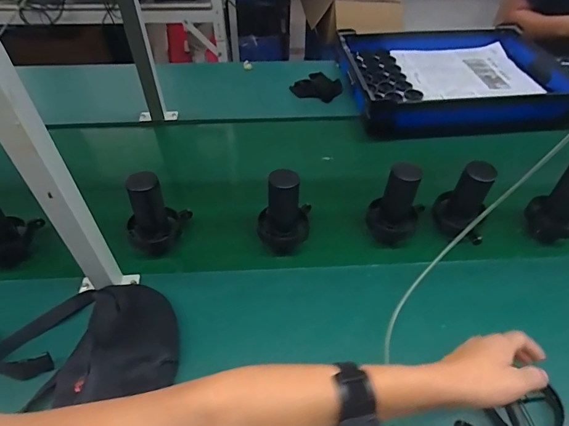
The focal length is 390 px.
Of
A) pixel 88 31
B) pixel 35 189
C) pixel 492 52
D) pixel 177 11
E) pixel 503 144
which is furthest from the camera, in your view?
pixel 88 31

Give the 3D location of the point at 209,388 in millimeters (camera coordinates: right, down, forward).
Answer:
(-65, 151, 340)

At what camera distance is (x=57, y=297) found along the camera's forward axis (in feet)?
2.378

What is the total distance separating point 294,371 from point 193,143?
1.332 meters

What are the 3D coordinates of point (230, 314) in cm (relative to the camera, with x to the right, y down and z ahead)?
(-9.2, 17.4, 67.4)

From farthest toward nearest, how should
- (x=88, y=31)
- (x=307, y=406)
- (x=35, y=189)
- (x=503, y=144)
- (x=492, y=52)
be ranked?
(x=88, y=31) → (x=492, y=52) → (x=503, y=144) → (x=35, y=189) → (x=307, y=406)

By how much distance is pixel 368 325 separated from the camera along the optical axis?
26.01 inches

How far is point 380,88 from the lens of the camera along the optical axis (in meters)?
1.176

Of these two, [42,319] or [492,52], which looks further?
[492,52]

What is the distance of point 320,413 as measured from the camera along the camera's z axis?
35.5 centimetres

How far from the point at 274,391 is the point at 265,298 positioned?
342mm

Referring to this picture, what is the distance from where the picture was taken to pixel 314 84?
3.839 feet

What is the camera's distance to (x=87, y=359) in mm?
549

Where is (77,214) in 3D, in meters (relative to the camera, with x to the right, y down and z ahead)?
(-0.293, 0.002, 0.558)

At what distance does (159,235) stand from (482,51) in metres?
1.275

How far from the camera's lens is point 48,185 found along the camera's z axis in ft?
1.668

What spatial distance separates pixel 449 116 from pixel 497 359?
0.840 meters

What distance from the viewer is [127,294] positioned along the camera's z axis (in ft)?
2.132

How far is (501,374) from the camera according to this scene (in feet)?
1.214

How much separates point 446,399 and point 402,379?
0.044m

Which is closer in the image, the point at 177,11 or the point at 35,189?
the point at 35,189

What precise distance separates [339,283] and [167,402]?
1.427ft

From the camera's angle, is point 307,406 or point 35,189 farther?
point 35,189
